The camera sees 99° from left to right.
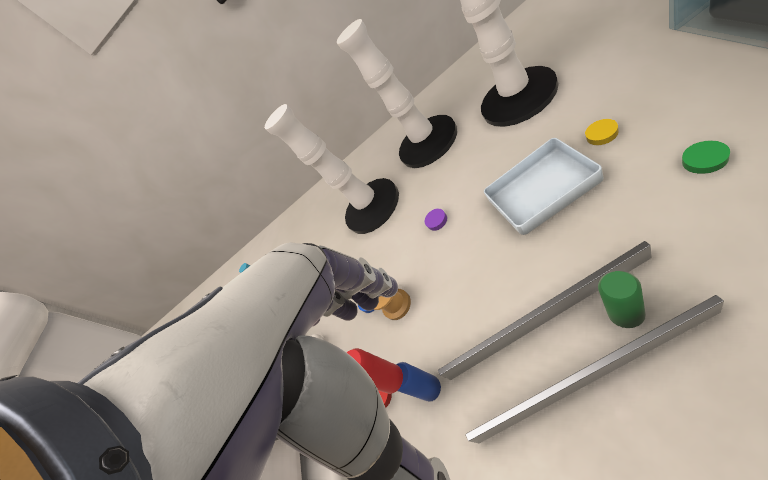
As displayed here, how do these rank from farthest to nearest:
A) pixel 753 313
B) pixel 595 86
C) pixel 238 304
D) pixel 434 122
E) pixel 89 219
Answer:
pixel 89 219, pixel 434 122, pixel 595 86, pixel 753 313, pixel 238 304

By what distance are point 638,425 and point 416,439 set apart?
12.33 inches

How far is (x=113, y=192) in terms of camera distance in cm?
184.6

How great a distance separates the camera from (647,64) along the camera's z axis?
0.65 meters

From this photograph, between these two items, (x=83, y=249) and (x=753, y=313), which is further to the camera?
(x=83, y=249)

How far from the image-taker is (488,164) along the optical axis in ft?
2.50

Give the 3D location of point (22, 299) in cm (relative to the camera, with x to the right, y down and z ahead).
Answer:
(-52.7, 8.7, 48.2)

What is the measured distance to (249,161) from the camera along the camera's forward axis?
6.394 feet

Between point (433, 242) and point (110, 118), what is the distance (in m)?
1.80

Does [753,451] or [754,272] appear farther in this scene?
[754,272]

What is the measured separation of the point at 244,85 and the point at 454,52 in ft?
3.81

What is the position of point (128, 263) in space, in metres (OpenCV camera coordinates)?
(-1.665, 0.153, 2.157)

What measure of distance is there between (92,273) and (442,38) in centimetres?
258.2

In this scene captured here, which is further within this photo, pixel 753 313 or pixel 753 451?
pixel 753 313

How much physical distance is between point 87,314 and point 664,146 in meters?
3.18

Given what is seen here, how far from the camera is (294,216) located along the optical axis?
1185 millimetres

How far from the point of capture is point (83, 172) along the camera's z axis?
173.9 centimetres

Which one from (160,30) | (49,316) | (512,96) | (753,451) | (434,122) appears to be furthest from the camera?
(160,30)

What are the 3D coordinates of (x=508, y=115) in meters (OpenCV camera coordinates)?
(0.293, -0.293, 0.780)

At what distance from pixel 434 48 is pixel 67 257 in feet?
8.21

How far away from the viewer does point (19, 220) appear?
1802mm

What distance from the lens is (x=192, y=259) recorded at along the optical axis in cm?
227.5

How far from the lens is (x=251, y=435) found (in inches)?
2.77
